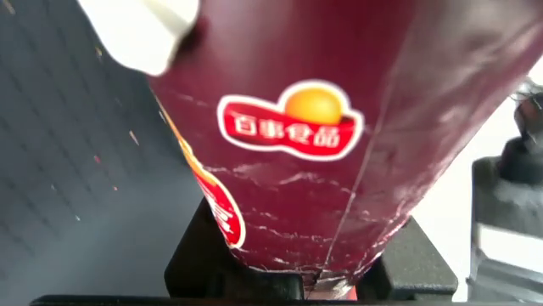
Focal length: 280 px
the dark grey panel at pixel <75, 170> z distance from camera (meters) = 0.293
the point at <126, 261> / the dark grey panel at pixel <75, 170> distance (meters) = 0.113
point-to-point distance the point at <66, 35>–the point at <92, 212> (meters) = 0.182
